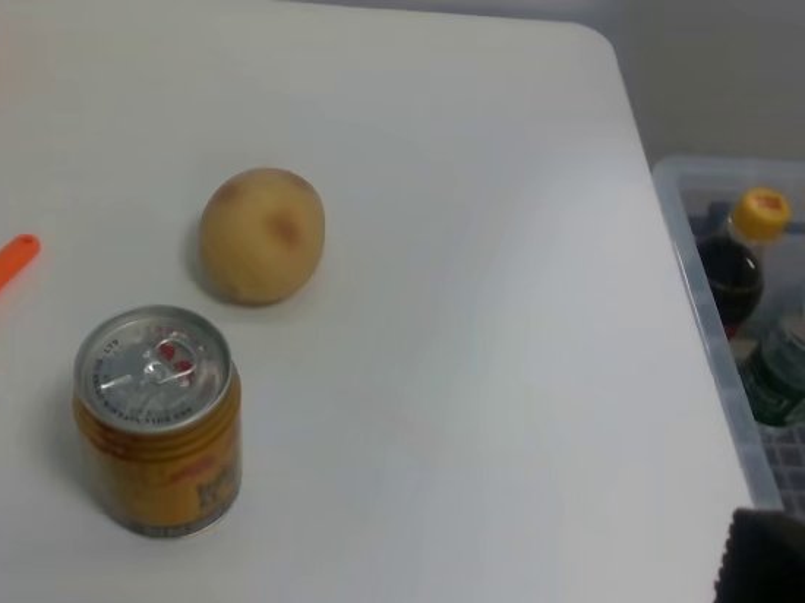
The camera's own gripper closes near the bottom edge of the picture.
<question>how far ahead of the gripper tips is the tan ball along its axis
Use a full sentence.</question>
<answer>Measured along the approach axis, the fingertips are short of the tan ball by 13.2 inches.</answer>
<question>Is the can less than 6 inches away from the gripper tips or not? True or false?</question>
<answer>False</answer>
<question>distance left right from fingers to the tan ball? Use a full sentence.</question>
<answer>To be in line with the tan ball, the fingertips should slide 1.2 inches to the left.</answer>
